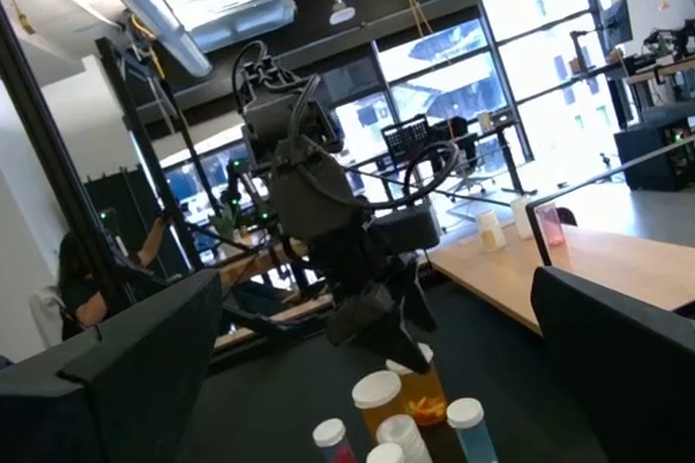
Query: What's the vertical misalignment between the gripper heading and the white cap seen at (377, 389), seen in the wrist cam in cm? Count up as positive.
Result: -21.8
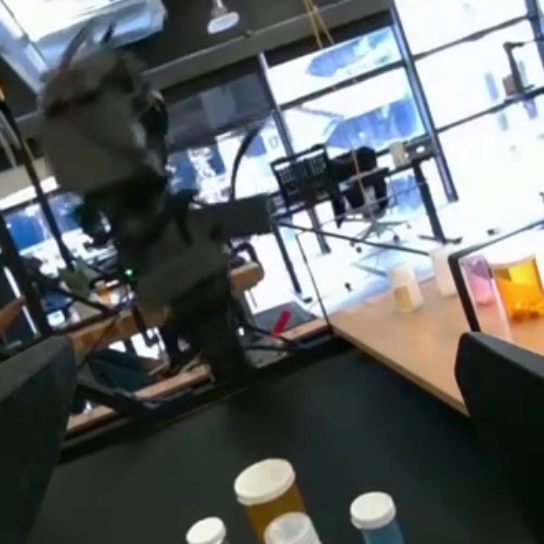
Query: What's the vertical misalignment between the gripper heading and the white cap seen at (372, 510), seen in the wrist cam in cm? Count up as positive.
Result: -18.6
